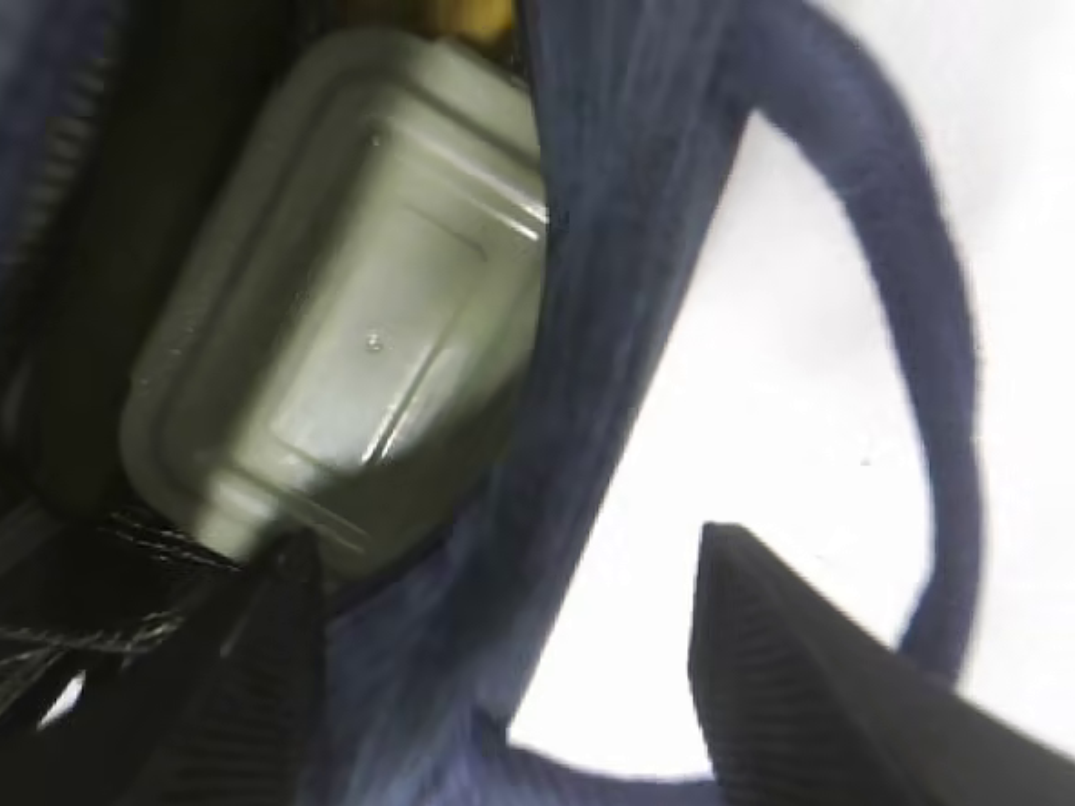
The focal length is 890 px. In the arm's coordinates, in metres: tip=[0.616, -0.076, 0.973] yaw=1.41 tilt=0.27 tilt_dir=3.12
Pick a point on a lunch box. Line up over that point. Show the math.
Lunch box: pixel (350, 310)
Where the gripper would land: (514, 428)
Offset right in the picture ≈ -0.043 m
Offset up in the picture ≈ 0.032 m
Picture right, in the arm's axes = (cos(yaw), sin(yaw)) = (cos(1.41), sin(1.41)) = (0.160, 0.987)
Picture up, in the arm's axes = (-sin(yaw), cos(yaw)) = (-0.987, 0.160)
Move = offset right × picture right + offset up × picture up = -0.043 × (0.160, 0.987) + 0.032 × (-0.987, 0.160) = (-0.038, -0.037) m
Goal = tip + move = (0.616, -0.076) + (-0.038, -0.037) = (0.578, -0.113) m
Distance to move = √((-0.038)² + (-0.037)²) = 0.053 m
Lined up before the move (within 0.02 m)? 0.053 ≥ 0.02, so no
